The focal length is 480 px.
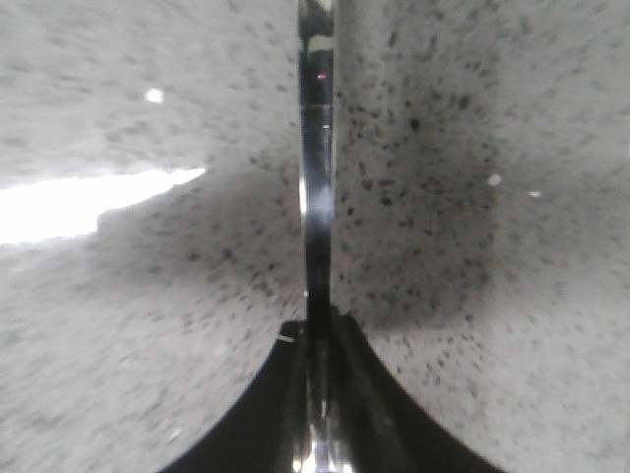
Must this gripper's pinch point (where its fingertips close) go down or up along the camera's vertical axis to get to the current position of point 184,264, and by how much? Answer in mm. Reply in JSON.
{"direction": "up", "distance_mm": 21}

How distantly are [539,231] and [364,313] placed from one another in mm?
54

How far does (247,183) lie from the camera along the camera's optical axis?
0.404 feet

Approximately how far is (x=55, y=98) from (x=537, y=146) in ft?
0.391

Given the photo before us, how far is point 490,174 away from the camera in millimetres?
130

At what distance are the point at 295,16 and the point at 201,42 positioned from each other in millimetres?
22

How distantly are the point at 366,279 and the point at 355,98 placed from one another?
50mm

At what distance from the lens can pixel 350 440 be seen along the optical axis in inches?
2.65

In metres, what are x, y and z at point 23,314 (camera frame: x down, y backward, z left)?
(0.024, -0.129, 0.076)

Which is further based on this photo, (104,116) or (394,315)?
(394,315)

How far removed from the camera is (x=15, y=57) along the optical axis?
108 mm

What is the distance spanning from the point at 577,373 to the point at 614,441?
1.38 inches

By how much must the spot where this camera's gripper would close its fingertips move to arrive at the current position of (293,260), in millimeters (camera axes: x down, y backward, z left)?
(-22, -15, 8)

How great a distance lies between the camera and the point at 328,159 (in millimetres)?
105

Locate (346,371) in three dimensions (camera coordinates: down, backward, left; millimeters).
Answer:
(27, -88, -6)

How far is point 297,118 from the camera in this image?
11.8 cm

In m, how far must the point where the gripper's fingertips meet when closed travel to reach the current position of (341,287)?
0.025

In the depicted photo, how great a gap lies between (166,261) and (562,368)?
12.5cm

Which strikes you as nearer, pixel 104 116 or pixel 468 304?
pixel 104 116

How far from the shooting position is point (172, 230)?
0.411 ft

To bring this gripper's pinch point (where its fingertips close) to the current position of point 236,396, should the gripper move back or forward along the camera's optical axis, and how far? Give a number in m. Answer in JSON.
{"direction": "forward", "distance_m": 0.028}

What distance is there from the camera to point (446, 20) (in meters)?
0.115

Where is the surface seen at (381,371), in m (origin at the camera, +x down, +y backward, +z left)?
(0.027, -0.089, -0.013)

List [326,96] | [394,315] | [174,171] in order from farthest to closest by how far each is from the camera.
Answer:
[394,315] → [174,171] → [326,96]

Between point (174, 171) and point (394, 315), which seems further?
point (394, 315)

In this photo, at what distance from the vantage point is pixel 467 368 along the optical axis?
0.150 m

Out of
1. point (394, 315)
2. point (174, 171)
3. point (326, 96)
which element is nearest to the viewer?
point (326, 96)
